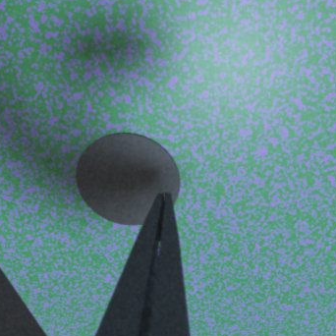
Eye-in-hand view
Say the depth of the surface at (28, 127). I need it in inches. 8.3 in
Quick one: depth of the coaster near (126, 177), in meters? 0.222 m
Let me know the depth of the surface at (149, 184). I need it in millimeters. 224 mm
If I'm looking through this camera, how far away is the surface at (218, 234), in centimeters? 25.1 cm
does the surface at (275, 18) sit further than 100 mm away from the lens Yes
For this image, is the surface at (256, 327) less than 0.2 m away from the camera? No
